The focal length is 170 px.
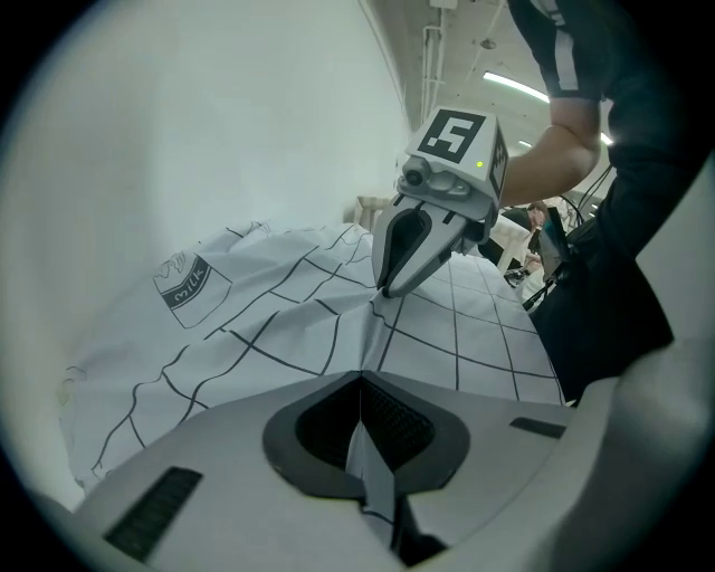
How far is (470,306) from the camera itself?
21.6 cm

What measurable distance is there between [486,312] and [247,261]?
36.2cm

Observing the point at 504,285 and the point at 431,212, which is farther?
the point at 504,285

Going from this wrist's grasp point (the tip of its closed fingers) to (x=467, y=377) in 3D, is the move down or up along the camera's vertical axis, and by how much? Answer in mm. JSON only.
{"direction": "down", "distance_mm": 34}

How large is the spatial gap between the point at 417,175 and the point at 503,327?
0.710ft

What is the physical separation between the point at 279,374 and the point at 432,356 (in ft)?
0.478

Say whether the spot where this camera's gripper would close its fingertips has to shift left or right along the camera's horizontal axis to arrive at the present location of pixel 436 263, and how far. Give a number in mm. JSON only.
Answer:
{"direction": "right", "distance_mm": 62}

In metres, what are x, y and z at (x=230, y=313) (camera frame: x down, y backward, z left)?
(0.028, -0.160, 0.139)

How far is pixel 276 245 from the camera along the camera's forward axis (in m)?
0.273

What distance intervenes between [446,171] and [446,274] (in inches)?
7.77

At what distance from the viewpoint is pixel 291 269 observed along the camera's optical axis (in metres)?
0.244

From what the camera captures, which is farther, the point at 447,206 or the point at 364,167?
the point at 364,167

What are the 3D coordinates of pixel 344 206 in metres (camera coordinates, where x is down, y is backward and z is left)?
(-0.504, -0.977, 0.076)

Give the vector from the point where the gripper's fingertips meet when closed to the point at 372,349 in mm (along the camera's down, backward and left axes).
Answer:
(5, -44, -7)

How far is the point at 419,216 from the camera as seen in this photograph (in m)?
0.147

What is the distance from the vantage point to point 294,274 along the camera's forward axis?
23.5 centimetres

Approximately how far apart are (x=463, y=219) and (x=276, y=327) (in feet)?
0.643

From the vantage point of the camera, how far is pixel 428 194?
0.143 meters

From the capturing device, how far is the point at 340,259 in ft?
0.933

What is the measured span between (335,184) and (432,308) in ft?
2.829

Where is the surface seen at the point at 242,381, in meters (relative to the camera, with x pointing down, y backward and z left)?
(0.082, -0.120, 0.100)

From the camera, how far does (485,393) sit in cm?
12.1

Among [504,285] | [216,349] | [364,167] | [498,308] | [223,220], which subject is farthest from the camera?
[364,167]

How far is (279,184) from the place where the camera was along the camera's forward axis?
1.533 ft

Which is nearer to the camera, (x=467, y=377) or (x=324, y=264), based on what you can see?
(x=467, y=377)

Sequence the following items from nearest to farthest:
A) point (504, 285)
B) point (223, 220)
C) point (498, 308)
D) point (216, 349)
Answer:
point (216, 349)
point (498, 308)
point (504, 285)
point (223, 220)

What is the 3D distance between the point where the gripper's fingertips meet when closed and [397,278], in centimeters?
7.5
